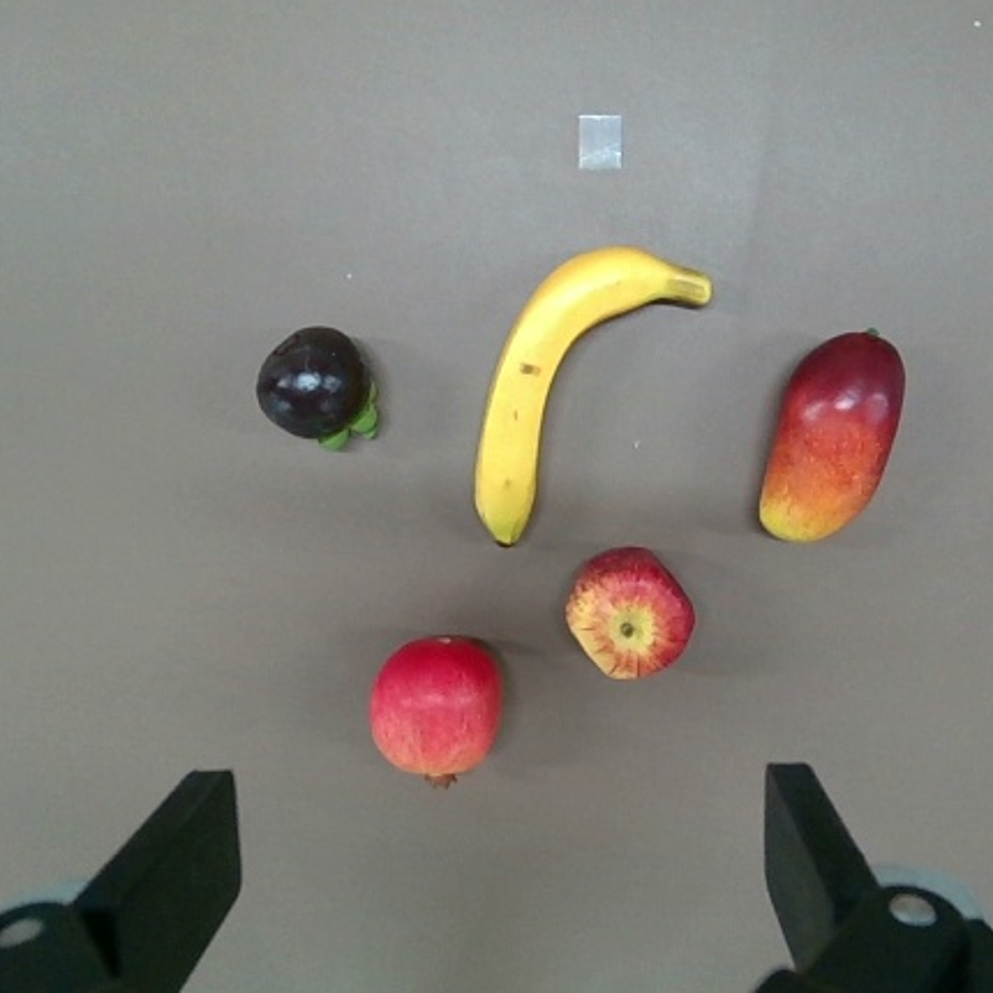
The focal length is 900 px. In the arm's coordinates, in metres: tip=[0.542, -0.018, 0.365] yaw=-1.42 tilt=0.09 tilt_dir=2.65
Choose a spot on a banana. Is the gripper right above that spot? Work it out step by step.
Banana: pixel (594, 287)
Going straight down, the gripper lands at: (580, 453)
Gap right in the image ≈ 0.010 m
Gap up in the image ≈ 0.096 m
Image right, in the arm's axes = (cos(yaw), sin(yaw)) = (cos(-1.42), sin(-1.42)) = (0.150, -0.989)
Image up, in the arm's axes = (-sin(yaw), cos(yaw)) = (0.989, 0.150)
Move = gap right × image right + gap up × image up = 0.010 × (0.150, -0.989) + 0.096 × (0.989, 0.150) = (0.096, 0.005) m
New position = tip + move = (0.542, -0.018) + (0.096, 0.005) = (0.638, -0.013) m
Length of the move = √(0.096² + 0.005²) = 0.096 m
Lined up (within 0.02 m)? 0.096 ≥ 0.02, so no
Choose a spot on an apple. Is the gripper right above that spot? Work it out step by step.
Apple: pixel (631, 613)
Going straight down, the gripper lands at: (580, 453)
Gap right in the image ≈ 0.028 m
Gap up in the image ≈ -0.077 m
Image right, in the arm's axes = (cos(yaw), sin(yaw)) = (cos(-1.42), sin(-1.42)) = (0.150, -0.989)
Image up, in the arm's axes = (-sin(yaw), cos(yaw)) = (0.989, 0.150)
Move = gap right × image right + gap up × image up = 0.028 × (0.150, -0.989) + (-0.077) × (0.989, 0.150) = (-0.072, -0.039) m
New position = tip + move = (0.542, -0.018) + (-0.072, -0.039) = (0.470, -0.057) m
Length of the move = √((-0.072)² + (-0.039)²) = 0.082 m
Lined up (within 0.02 m)? 0.082 ≥ 0.02, so no
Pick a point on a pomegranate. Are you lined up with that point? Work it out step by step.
Pomegranate: pixel (435, 693)
Going straight down, the gripper lands at: (580, 453)
Gap right in the image ≈ -0.080 m
Gap up in the image ≈ -0.121 m
Image right, in the arm's axes = (cos(yaw), sin(yaw)) = (cos(-1.42), sin(-1.42)) = (0.150, -0.989)
Image up, in the arm's axes = (-sin(yaw), cos(yaw)) = (0.989, 0.150)
Move = gap right × image right + gap up × image up = -0.080 × (0.150, -0.989) + (-0.121) × (0.989, 0.150) = (-0.132, 0.061) m
New position = tip + move = (0.542, -0.018) + (-0.132, 0.061) = (0.410, 0.043) m
Length of the move = √((-0.132)² + 0.061²) = 0.145 m
Lined up (within 0.02 m)? 0.145 ≥ 0.02, so no
